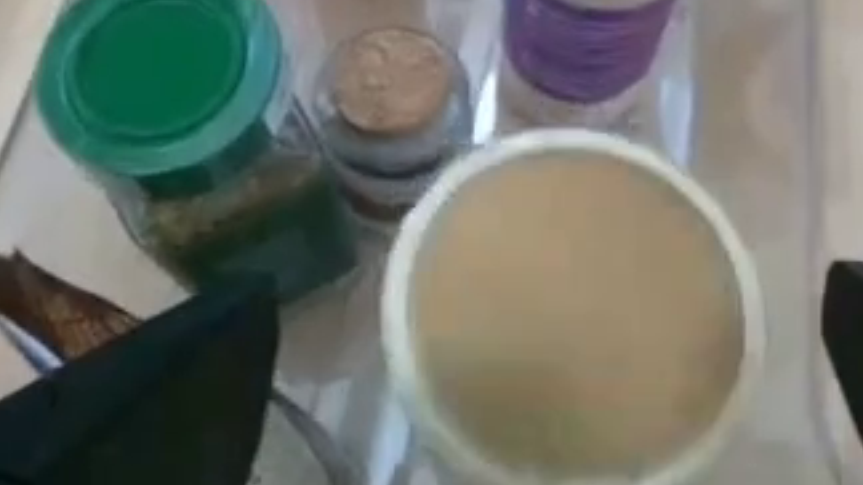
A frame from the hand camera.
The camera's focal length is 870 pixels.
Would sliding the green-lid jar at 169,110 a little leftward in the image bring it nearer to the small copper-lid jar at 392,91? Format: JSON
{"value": "no"}

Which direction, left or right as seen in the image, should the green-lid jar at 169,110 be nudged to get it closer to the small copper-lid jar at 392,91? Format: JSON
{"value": "right"}

